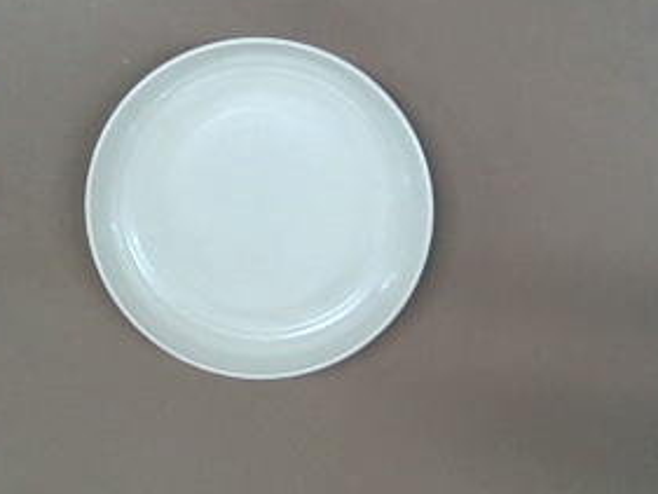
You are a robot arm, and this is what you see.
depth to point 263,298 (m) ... 0.549
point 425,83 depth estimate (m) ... 0.524
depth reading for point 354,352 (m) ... 0.540
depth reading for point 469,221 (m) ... 0.541
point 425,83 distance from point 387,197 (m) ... 0.070
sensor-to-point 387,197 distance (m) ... 0.529
